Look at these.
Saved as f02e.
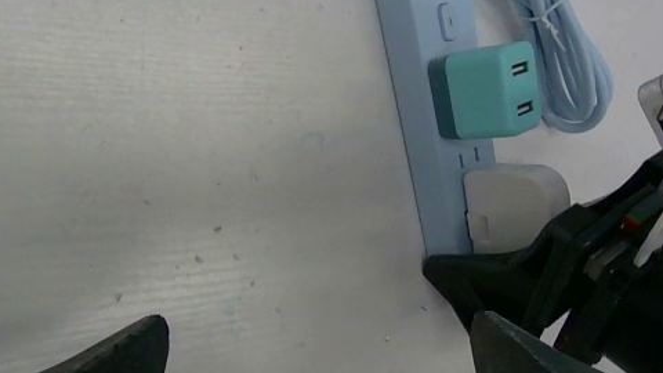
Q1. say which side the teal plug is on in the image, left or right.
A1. Right.

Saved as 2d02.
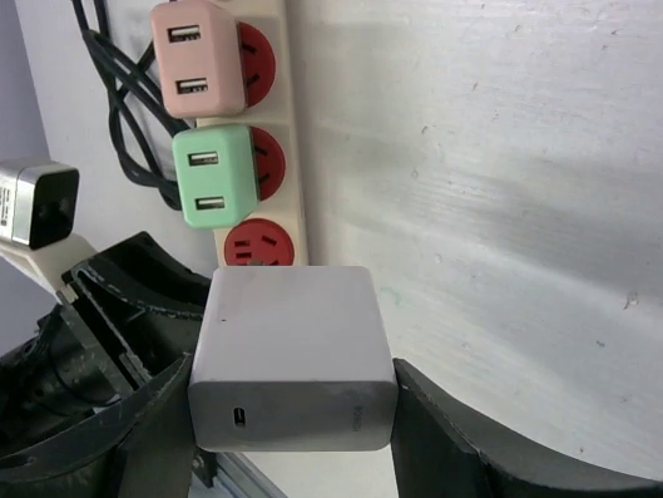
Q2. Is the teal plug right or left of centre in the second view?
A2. Left.

